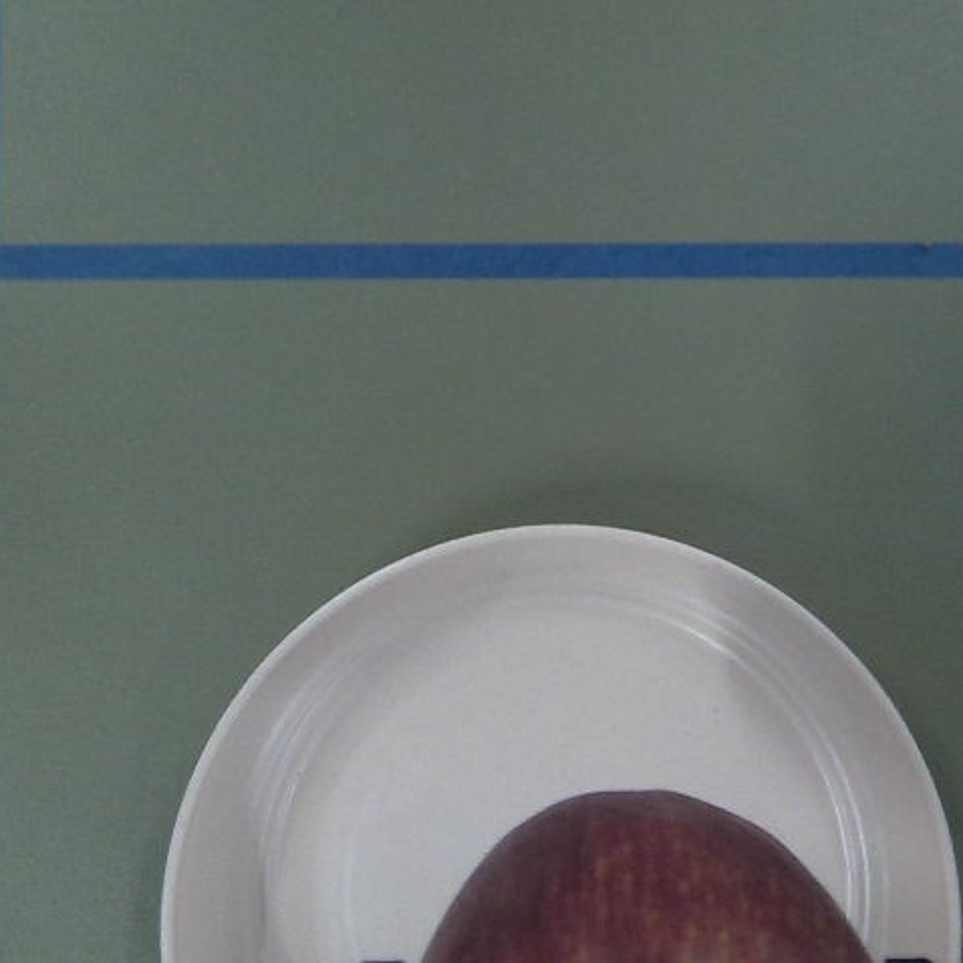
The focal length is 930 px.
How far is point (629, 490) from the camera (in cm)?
26.6
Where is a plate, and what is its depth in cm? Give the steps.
Position in the image: (508, 671)
Opposite edges: (208, 744), (913, 744)
Apparent size = 913 - 208 = 705 px
Physical size ≈ 17.9 cm
Distance from the camera = focal length * physical size / apparent size = 930 * 17.9 / 705 = 23.6 cm
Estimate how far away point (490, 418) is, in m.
0.266
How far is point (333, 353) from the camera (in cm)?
26.7
